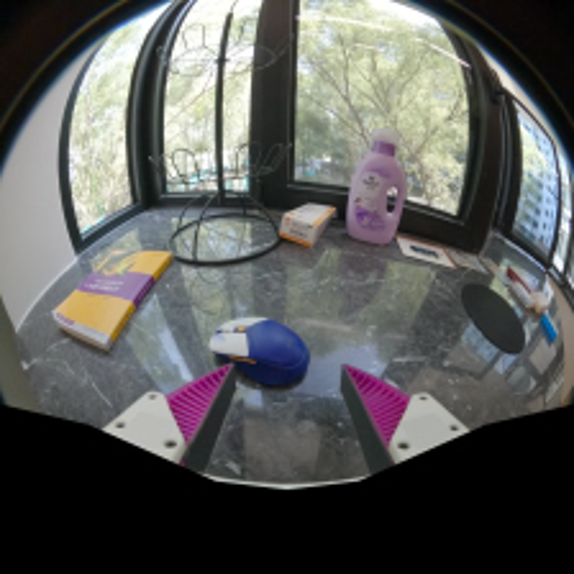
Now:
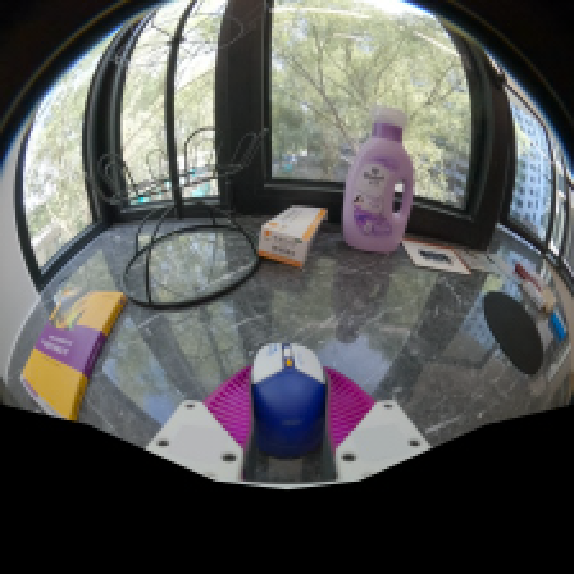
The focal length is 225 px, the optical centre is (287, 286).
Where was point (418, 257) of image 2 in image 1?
[408, 250]
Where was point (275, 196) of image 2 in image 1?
[296, 194]
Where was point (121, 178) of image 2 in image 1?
[162, 167]
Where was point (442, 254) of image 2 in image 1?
[431, 251]
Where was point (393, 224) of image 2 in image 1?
[386, 221]
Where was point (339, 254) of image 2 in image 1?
[342, 242]
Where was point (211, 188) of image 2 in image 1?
[243, 184]
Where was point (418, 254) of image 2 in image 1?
[409, 248]
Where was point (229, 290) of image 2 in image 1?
[256, 257]
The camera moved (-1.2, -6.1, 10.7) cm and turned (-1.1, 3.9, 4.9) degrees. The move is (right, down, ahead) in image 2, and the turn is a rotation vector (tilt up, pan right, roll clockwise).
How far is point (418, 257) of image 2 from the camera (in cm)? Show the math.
Match in image 1: (408, 250)
Lens distortion: too large to triangulate
Estimated depth: about 39.0 cm
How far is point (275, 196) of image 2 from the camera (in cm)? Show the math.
Match in image 1: (296, 194)
Lens distortion: small
With the camera's turn undone = (296, 194) rotated by (1.1, -3.9, -4.9) degrees = (273, 189)
Shift in y = 189 - 196 = -7 px, too small to triangulate
Estimated depth: about 46.1 cm
